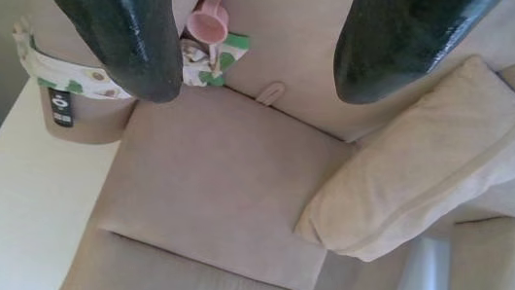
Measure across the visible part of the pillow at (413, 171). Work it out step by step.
Actual size ≈ 22.8 cm
Opposite edges: (381, 132), (447, 212)
Size in the image = √((447 - 381)² + (212 - 132)²) = 104 px
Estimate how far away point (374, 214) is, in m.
0.867
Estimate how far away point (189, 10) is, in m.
0.633
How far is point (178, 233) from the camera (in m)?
0.909
